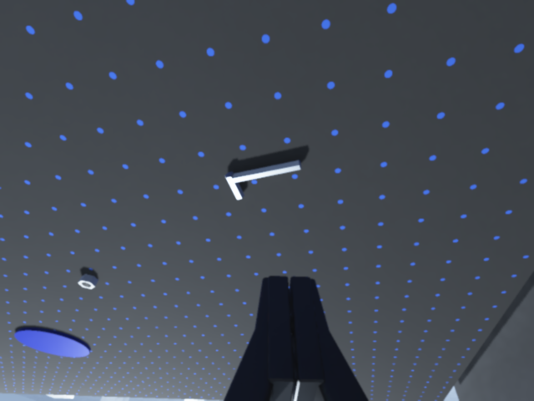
Relative to the hand, does the nut fall on the left or right?
=> Left
What's the remaining forward stroke to the nut? No need to be exact. Write numbers in words.
=> Ten centimetres
Moving forward 10 centimetres along where it's aimed, does the hand stay short of the hex key? Return a boolean.
=> False
How far forward until the jaws are level with the coaster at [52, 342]? No need to be exact. Write numbers in words.
=> Thirteen centimetres
